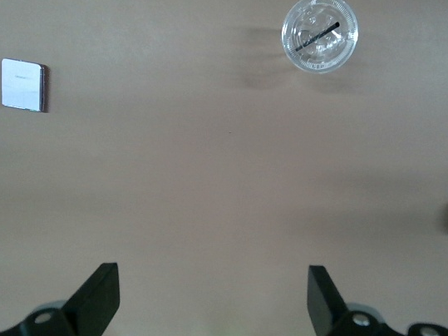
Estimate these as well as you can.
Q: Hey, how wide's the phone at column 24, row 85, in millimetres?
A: 79 millimetres or so.
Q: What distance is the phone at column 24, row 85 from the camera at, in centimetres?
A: Its depth is about 57.9 centimetres.
